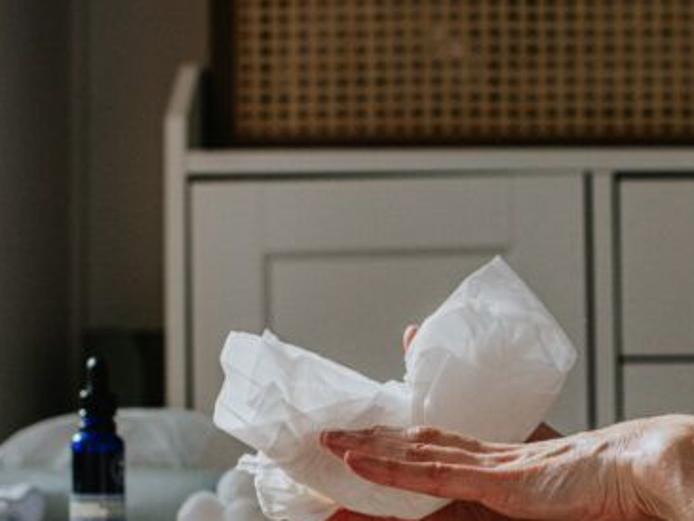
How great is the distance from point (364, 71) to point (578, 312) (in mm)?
399

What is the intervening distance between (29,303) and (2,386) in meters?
0.16

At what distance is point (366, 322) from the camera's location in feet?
7.45

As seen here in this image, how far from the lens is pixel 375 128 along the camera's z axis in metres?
2.37

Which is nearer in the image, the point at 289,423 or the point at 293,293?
the point at 289,423

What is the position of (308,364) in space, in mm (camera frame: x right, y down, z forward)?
(-21, 59, 1107)

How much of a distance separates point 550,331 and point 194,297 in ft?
3.98

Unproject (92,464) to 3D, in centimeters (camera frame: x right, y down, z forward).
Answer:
(-21, 17, 159)

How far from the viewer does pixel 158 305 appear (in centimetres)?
286

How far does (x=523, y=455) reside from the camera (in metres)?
1.03

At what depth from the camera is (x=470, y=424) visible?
1095 mm

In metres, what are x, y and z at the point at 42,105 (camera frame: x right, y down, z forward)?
(-0.42, -0.22, 2.76)

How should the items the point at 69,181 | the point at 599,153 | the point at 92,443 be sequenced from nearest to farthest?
the point at 92,443, the point at 599,153, the point at 69,181

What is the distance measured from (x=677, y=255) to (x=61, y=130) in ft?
3.28

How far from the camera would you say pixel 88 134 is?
288cm

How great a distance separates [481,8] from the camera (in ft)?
7.77

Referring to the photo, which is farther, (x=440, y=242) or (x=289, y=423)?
(x=440, y=242)

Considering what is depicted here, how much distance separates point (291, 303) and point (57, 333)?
2.08ft

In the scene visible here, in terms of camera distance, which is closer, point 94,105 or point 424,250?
point 424,250

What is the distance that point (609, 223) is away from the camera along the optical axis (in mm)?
2269

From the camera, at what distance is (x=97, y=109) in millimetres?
2886

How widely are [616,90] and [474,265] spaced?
0.28 metres

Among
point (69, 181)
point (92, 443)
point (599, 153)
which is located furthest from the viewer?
point (69, 181)
